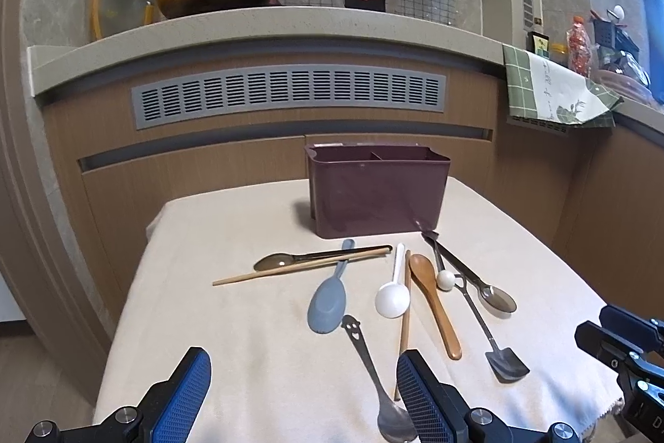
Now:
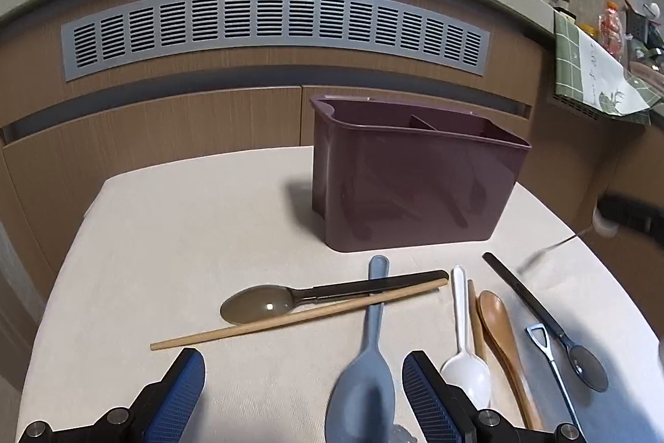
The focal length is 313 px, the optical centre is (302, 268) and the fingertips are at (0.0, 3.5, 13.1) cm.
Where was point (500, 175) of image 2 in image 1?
[429, 184]
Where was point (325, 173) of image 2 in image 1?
[314, 194]
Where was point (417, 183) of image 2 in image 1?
[372, 196]
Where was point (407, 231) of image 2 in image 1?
[372, 226]
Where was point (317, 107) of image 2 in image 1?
[307, 152]
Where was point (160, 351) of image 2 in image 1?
[218, 286]
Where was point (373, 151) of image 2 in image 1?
[339, 177]
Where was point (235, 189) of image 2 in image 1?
[261, 207]
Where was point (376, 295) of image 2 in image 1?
[342, 257]
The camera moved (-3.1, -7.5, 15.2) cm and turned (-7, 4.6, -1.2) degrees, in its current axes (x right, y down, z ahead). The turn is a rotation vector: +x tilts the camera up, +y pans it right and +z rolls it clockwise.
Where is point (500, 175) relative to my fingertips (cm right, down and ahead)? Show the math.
In image 1: (429, 184)
Lens distortion: too large to triangulate
Depth by eye: about 21.7 cm
Right of the camera: about 16.8 cm
Down from the camera: about -7.9 cm
Offset = (right, down, depth) - fingertips = (16.8, -7.9, 21.7) - (0.0, 3.5, 13.1) = (16.8, -11.4, 8.6) cm
Would closing now pinch that exact spot? no
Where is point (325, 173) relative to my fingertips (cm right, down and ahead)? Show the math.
In image 1: (314, 194)
Lens distortion: small
Without the rotation = (314, 194) rotated by (7, -4.6, 1.2) degrees = (291, 152)
Disparity in x = 291 - 325 = -34 px
Pixels from centre = 291 - 302 = -11 px
Depth = (focal length * move right - pixels from centre * move ahead) / disparity = (313 * (-3.1) - (-11) * 15.2) / (-34) = (-970.3 - (-167.2)) / (-34) = -803.1 / (-34) = 23.6 cm
Right of the camera: about 1.8 cm
Down from the camera: about -7.4 cm
Offset = (right, down, depth) - fingertips = (1.8, -7.4, 23.6) - (0.0, 3.5, 13.1) = (1.8, -10.9, 10.5) cm
Would closing now pinch that exact spot? no
